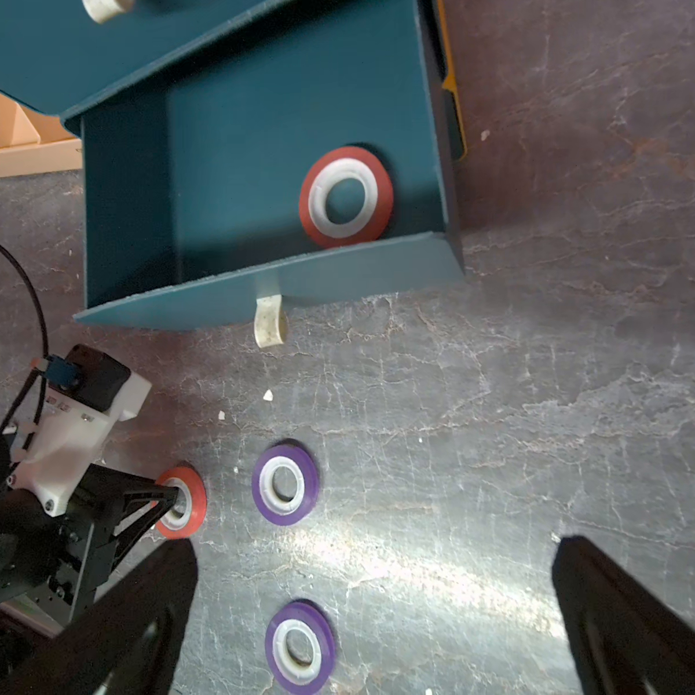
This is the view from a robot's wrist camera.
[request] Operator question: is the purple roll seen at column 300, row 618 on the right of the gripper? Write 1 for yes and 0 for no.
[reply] 0
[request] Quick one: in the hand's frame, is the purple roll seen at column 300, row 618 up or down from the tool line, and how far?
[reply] 202mm down.
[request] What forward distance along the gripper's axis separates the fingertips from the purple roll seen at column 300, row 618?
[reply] Around 103mm.
